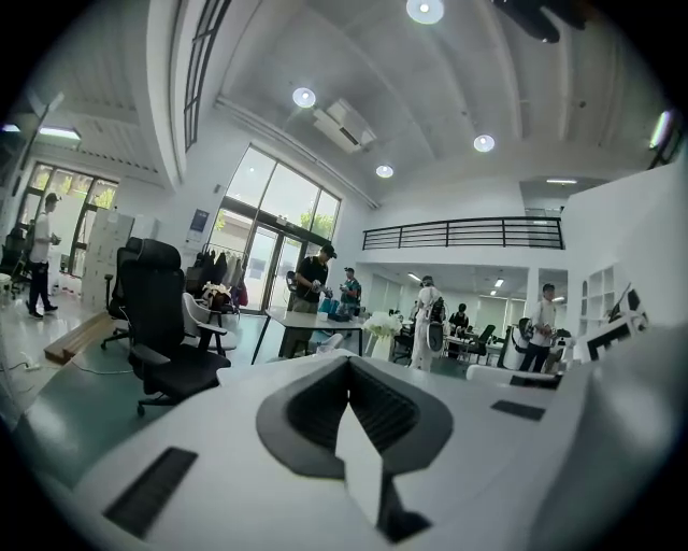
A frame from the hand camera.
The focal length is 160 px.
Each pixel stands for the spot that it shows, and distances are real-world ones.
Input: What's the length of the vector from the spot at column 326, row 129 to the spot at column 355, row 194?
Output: approx. 2.48 meters
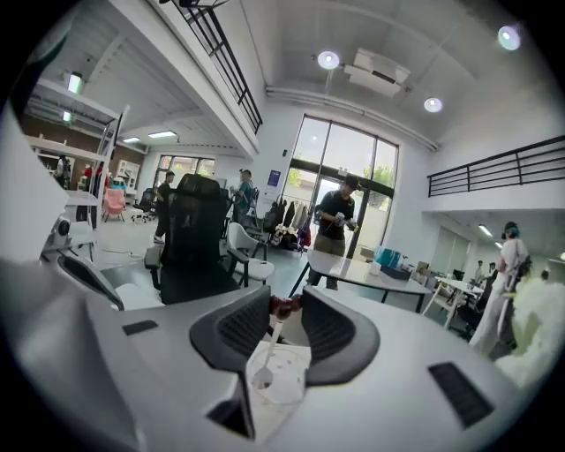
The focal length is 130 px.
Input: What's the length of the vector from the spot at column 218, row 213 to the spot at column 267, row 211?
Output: approx. 2.63 meters
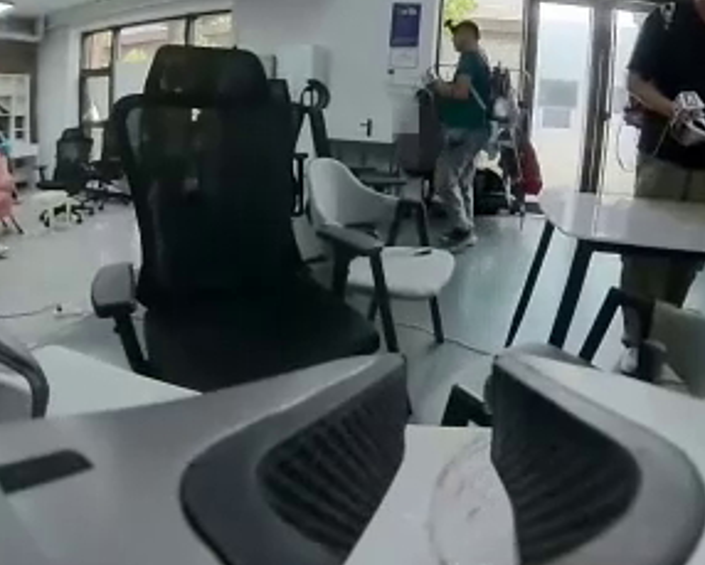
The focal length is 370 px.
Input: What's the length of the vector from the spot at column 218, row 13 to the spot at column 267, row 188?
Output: approx. 4.20 meters
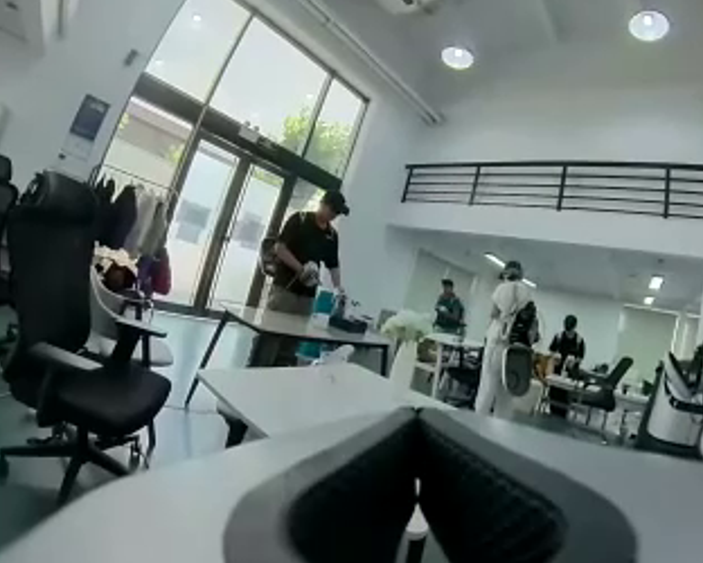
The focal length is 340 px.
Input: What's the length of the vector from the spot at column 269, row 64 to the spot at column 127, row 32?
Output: approx. 1.98 meters
